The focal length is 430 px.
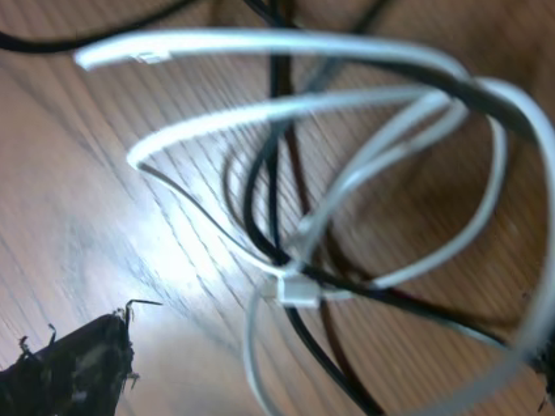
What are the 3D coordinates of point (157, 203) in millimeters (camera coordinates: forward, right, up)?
(197, -53, 2)

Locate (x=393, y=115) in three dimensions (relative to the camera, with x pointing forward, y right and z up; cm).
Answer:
(16.0, 4.5, 3.6)

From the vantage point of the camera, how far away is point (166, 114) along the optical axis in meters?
0.187

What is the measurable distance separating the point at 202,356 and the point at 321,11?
162 mm

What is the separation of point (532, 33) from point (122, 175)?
177 millimetres

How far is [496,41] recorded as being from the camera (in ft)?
0.475

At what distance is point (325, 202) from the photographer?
0.574 feet

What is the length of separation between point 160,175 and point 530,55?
0.157m

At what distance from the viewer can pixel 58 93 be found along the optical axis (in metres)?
0.200

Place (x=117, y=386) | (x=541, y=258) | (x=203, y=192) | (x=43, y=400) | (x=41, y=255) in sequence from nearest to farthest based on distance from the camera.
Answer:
1. (x=43, y=400)
2. (x=117, y=386)
3. (x=541, y=258)
4. (x=203, y=192)
5. (x=41, y=255)

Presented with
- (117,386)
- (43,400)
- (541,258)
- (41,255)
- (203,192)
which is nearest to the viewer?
(43,400)

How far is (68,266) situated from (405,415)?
0.565 feet

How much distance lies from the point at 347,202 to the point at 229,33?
82mm

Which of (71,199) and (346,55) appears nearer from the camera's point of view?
(346,55)

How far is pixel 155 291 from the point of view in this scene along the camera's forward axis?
20.7 cm

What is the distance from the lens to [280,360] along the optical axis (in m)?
0.195

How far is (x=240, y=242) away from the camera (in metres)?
0.189

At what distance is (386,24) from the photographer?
15.5 centimetres

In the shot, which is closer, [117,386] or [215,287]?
[117,386]

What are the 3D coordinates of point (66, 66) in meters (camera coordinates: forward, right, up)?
(0.196, -0.093, 0.063)

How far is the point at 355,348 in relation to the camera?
0.184 m

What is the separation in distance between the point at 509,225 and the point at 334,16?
10.5cm

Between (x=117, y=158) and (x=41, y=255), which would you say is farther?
(x=41, y=255)
